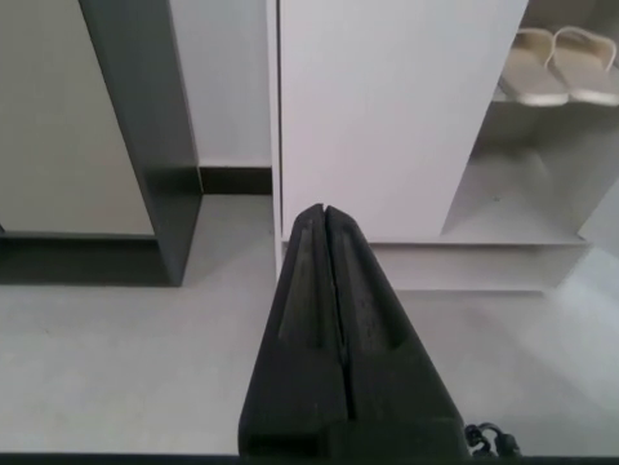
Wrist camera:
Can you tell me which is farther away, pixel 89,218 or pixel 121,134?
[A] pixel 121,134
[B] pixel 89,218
[B]
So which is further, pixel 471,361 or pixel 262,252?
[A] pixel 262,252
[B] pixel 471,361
[A]
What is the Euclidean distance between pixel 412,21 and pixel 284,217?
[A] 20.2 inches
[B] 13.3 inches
[B]
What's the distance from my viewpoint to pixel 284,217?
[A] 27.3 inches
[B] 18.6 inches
[A]
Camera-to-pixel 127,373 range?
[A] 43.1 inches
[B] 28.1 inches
[B]
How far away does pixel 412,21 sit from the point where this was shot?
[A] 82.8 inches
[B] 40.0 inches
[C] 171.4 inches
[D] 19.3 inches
[D]
